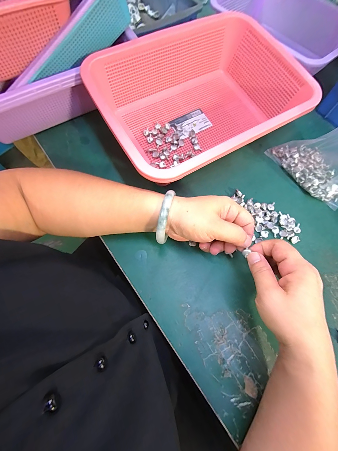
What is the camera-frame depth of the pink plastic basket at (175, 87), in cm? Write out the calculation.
Edges: (109, 129), (279, 42)
Actual size parallel to the image plane ≈ 30.4 cm
Size in the image = sqrt((279 - 109)^2 + (129 - 42)^2) = 191 px
Focal length ≈ 200 px
Distance = focal length * actual size / size in the image = 200 * 30.4 / 191 = 31.8 cm
